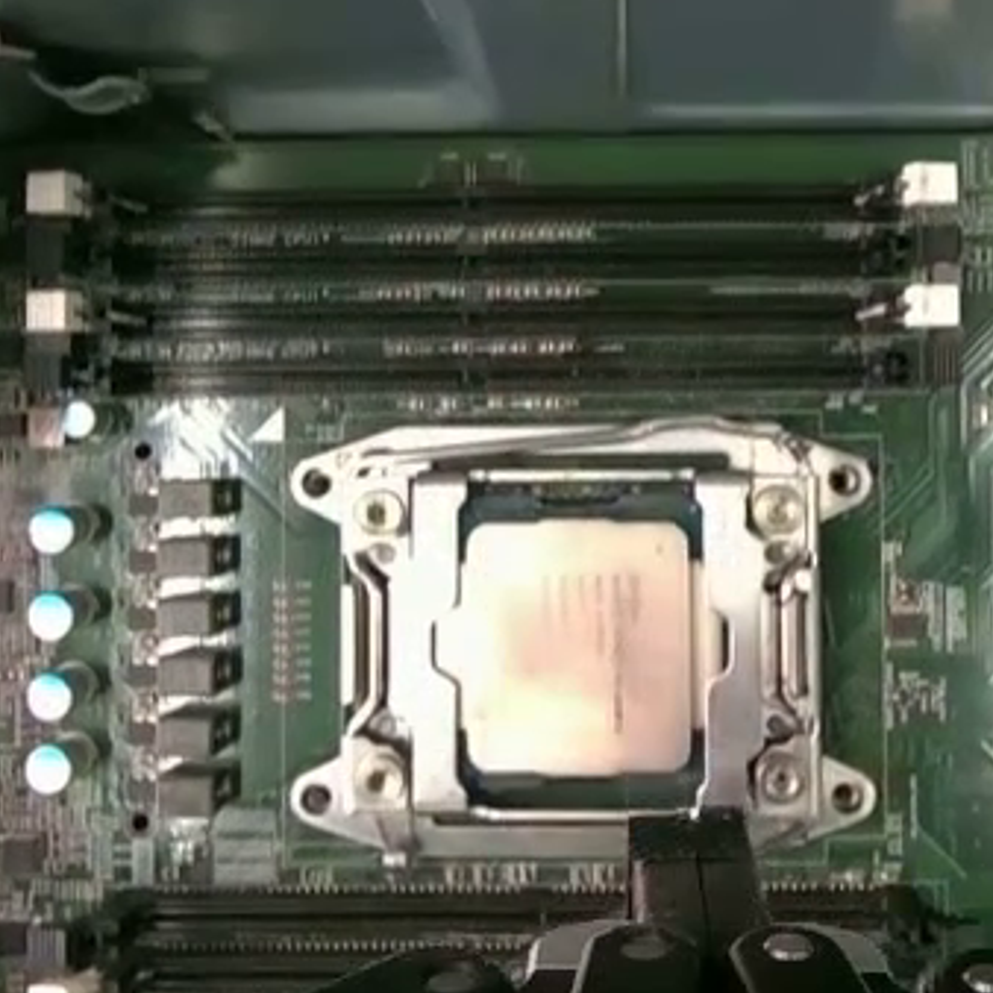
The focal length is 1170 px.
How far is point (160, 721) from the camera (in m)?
0.20
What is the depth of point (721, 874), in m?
0.14
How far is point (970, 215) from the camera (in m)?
0.21
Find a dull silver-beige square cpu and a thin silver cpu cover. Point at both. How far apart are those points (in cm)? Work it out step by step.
Dull silver-beige square cpu: pixel (571, 644), depth ≈ 19.9 cm
Thin silver cpu cover: pixel (782, 618), depth ≈ 20.1 cm
Gap across the image ≈ 3.7 cm
Depth gap = 20.1 - 19.9 = 0.2 cm
Straight-line distance = √(gap across the image² + depth gap²) = √(3.7² + 0.2²) = 3.7 cm
